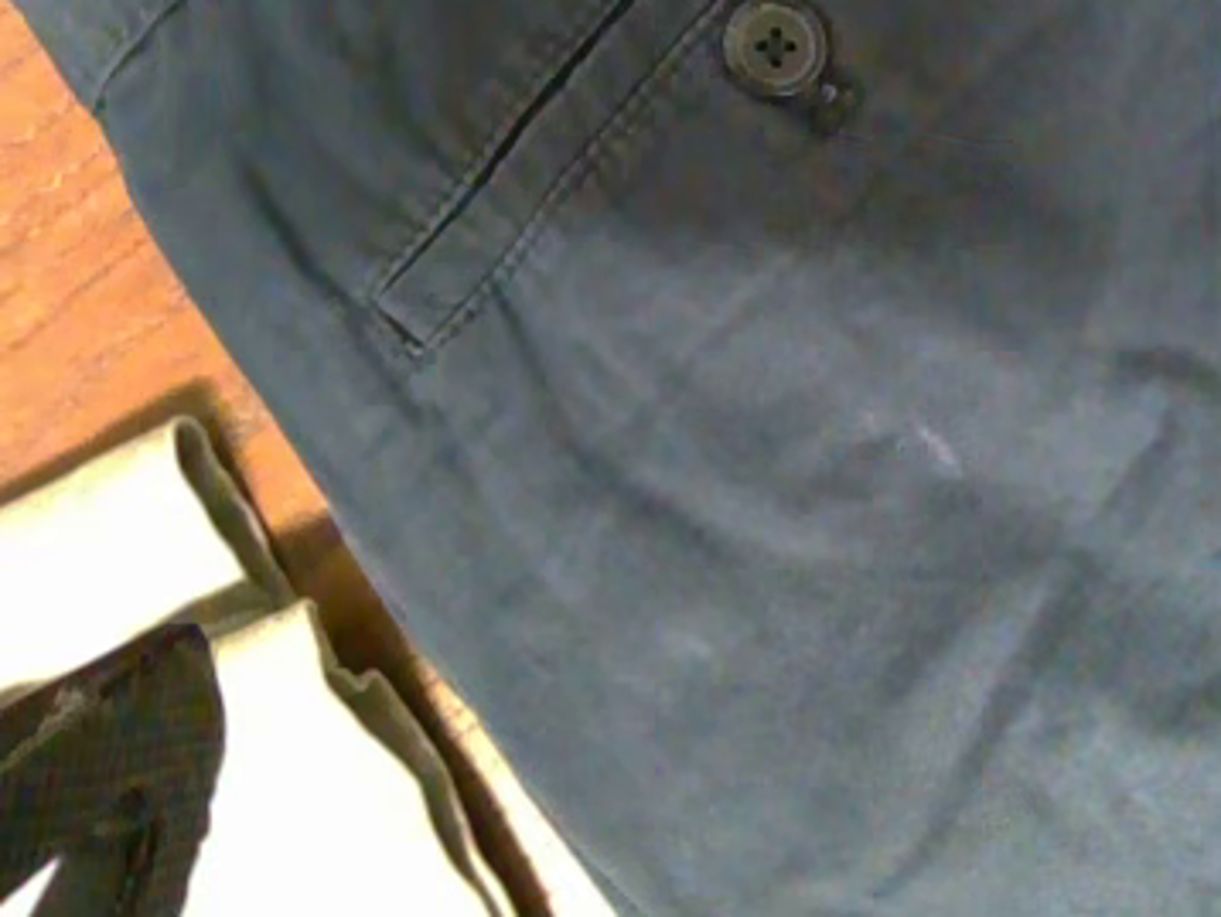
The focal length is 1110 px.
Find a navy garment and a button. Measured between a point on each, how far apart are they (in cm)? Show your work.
Navy garment: at (881, 441), depth ≈ 16.6 cm
Button: at (775, 32), depth ≈ 16.5 cm
Gap across the image ≈ 6.3 cm
Depth gap = 16.6 - 16.5 = 0.1 cm
Total distance = √(gap across the image² + depth gap²) = √(6.3² + 0.1²) = 6.3 cm
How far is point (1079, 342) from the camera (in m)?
0.162
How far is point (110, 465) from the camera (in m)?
0.191
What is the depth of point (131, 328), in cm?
19.0
